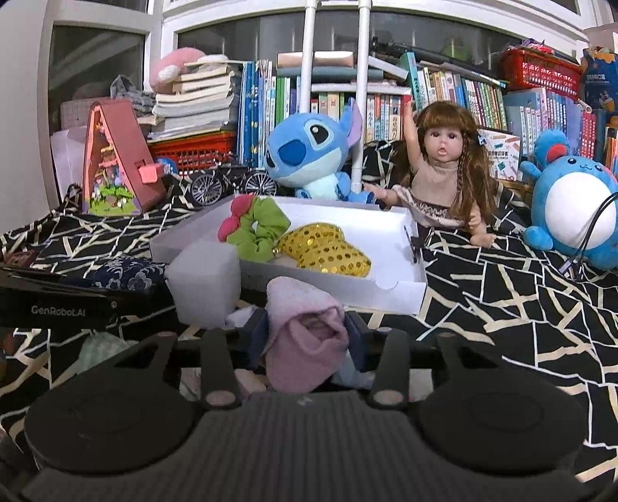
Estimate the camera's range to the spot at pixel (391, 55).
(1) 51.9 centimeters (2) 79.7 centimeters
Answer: 1
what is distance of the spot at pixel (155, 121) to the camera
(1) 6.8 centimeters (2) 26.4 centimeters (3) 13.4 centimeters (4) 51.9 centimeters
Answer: 4
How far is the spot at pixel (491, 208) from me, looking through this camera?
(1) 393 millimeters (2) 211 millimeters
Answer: 1
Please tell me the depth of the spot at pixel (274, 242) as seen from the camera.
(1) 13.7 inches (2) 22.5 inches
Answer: 1
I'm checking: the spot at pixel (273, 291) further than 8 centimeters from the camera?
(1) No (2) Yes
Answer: 2
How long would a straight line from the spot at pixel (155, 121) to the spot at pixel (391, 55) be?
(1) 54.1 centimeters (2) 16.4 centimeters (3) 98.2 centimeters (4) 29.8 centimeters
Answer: 1
